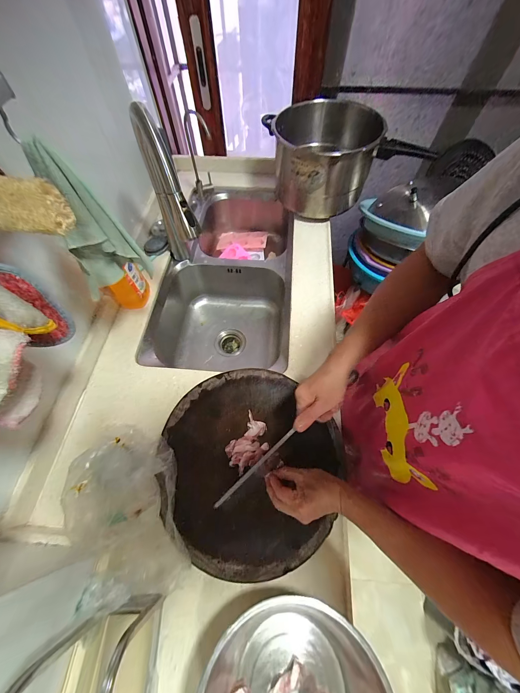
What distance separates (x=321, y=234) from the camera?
0.841 m

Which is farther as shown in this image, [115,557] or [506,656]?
[115,557]

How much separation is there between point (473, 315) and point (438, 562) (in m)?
0.304

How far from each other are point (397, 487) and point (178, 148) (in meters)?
1.278

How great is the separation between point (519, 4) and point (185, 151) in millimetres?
1045

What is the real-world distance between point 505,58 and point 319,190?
26.87 inches

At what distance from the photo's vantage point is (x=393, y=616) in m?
0.989

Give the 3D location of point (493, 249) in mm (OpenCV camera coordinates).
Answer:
(205, -85, 222)

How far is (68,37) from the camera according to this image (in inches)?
26.13

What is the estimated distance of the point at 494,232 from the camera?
0.223m

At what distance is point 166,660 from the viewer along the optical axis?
39.2 centimetres

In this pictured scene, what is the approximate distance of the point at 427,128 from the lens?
2.853 ft

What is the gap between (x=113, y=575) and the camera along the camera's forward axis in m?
0.412

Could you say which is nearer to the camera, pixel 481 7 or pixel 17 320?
pixel 17 320

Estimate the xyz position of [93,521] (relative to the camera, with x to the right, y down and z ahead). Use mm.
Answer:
(-263, 276, 398)

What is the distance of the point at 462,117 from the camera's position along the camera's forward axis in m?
0.869

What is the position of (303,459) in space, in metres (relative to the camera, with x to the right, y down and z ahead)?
(0.086, 0.223, 0.500)

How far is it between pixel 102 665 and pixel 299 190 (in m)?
1.124

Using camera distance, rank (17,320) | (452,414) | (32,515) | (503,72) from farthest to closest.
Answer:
(503,72)
(32,515)
(17,320)
(452,414)

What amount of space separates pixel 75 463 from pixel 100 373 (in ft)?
0.814

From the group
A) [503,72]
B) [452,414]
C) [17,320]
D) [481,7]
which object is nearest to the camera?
[452,414]

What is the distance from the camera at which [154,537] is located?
431mm

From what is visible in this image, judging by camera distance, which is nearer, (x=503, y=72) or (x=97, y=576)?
(x=97, y=576)
